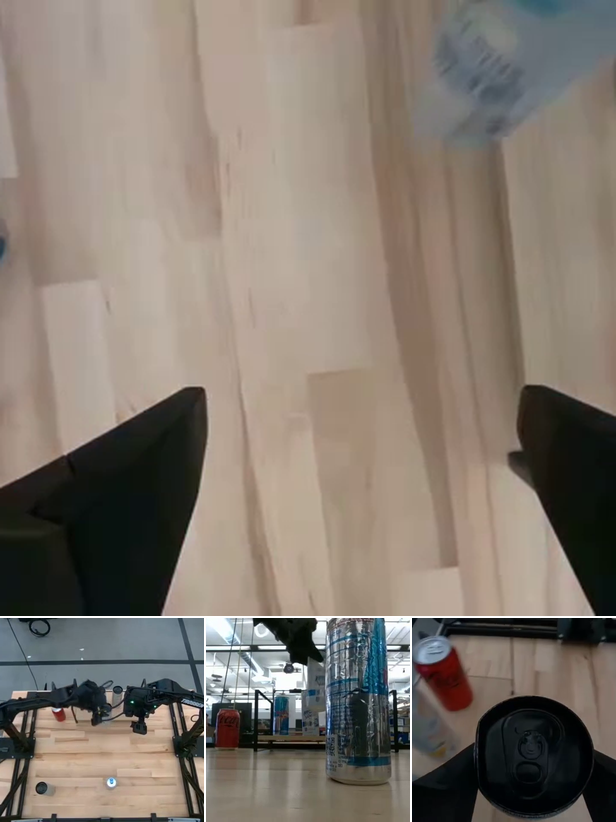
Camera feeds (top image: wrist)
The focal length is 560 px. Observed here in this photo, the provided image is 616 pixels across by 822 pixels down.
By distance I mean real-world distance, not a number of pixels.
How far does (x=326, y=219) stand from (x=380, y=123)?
0.077 metres

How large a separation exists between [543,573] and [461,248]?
244 mm

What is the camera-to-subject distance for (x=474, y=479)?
393mm

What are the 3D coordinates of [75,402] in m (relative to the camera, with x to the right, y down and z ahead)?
(-0.165, 0.068, 0.397)

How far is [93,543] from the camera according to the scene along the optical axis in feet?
0.205

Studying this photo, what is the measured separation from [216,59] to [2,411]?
0.962 feet

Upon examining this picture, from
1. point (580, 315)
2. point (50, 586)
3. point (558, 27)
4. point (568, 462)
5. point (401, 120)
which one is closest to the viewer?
point (50, 586)

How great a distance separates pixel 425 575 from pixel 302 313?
21.0 cm

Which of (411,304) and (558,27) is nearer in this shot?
(558,27)

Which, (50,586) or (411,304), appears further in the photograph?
(411,304)

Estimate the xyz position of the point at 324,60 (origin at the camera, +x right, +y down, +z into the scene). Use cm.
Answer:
(1.2, -17.3, 38.6)

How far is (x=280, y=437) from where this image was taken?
1.295 ft

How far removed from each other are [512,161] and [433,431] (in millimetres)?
191

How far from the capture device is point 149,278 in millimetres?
393

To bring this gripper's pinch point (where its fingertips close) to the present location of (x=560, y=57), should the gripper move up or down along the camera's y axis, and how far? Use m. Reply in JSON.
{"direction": "up", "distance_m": 0.093}

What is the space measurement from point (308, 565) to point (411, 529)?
0.079 metres

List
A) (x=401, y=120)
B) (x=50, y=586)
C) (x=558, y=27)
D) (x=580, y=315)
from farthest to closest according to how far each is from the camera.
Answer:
(x=401, y=120) → (x=580, y=315) → (x=558, y=27) → (x=50, y=586)

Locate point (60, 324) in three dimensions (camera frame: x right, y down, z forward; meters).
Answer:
(-0.176, 0.012, 0.395)

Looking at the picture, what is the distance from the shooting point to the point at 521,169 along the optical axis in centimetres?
34.3

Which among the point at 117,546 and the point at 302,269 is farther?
the point at 302,269

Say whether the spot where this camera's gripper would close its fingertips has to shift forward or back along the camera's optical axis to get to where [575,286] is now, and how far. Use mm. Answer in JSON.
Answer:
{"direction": "forward", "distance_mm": 234}

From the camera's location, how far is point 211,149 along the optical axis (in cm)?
39.0

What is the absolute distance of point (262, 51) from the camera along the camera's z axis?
1.269 ft

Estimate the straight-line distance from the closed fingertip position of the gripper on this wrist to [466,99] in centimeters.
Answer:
14.8

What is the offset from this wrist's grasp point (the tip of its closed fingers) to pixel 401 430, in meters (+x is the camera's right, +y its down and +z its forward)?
(0.054, 0.068, 0.284)

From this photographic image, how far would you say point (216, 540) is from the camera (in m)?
0.398

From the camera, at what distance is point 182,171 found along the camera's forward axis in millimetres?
390
